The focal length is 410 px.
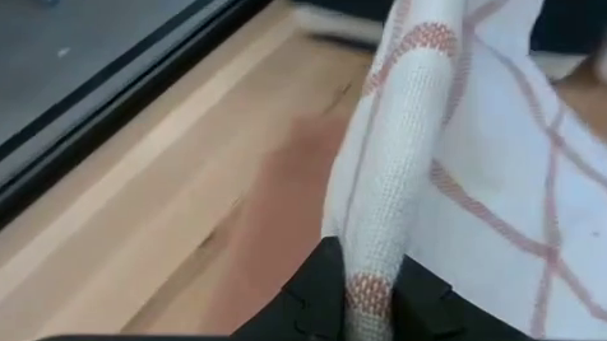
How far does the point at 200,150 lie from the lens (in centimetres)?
33.3

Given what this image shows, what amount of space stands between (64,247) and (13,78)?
174.5 cm

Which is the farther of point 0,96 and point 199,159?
point 0,96

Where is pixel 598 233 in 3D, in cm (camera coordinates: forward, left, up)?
(23.0, -16.7, -3.6)

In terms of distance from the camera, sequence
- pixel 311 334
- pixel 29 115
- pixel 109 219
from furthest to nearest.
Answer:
pixel 29 115
pixel 109 219
pixel 311 334

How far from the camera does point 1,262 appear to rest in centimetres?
29.5

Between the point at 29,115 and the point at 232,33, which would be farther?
the point at 29,115

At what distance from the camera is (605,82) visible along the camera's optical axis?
0.32 m

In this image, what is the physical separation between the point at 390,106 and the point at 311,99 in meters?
0.25

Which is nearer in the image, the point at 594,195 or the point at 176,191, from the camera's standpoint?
the point at 594,195

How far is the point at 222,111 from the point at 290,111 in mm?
59

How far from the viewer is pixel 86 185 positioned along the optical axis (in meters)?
0.33

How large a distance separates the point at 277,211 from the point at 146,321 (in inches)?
4.31

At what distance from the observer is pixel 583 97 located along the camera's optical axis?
0.32 m

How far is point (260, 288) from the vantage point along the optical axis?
0.26 meters

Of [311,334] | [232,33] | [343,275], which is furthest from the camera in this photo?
[232,33]

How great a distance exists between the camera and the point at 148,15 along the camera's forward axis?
5.961 feet

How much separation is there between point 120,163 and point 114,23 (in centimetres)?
174.3

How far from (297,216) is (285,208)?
0.038ft

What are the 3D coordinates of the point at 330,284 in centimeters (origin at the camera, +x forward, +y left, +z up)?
(7.5, -0.5, -2.1)

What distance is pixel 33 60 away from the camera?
172.0 centimetres

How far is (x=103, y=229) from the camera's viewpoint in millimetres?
301

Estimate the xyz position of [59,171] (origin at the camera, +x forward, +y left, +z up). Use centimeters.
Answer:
(33.6, 20.0, -0.1)
